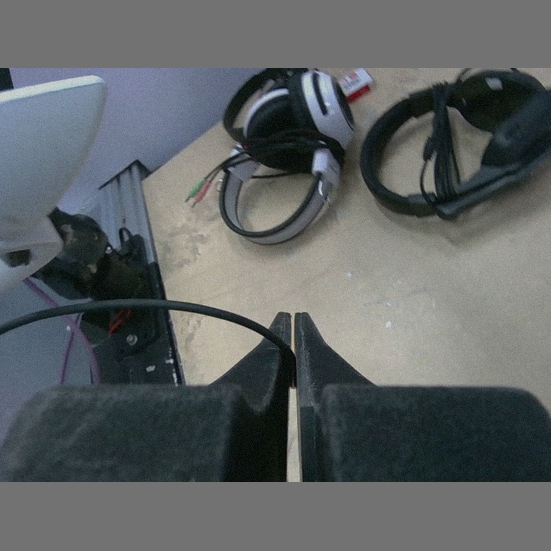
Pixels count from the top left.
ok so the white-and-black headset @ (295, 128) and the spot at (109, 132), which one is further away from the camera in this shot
The spot at (109, 132).
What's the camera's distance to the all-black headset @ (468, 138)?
15.7 in.
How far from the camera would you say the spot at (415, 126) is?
17.4 in.
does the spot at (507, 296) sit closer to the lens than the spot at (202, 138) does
Yep.
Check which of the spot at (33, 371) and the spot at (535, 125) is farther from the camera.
The spot at (33, 371).
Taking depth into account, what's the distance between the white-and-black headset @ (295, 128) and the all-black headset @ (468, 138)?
7.5 in.
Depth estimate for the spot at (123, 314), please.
20.7 in.
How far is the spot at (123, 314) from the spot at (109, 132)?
13.5 in.
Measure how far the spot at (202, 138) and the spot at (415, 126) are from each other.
14.5 in.
